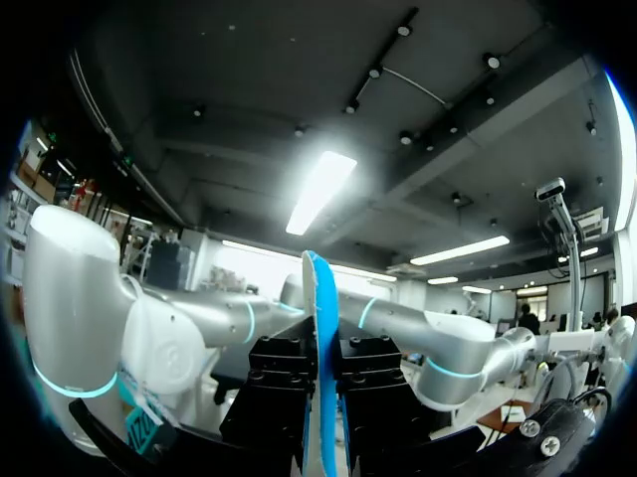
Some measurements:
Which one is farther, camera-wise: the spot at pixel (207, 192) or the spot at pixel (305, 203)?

spot at pixel (207, 192)

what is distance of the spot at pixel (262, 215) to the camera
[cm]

431

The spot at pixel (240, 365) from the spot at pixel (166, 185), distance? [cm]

352

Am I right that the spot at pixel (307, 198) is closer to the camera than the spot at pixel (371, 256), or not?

yes

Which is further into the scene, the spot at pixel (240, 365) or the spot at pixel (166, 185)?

spot at pixel (166, 185)

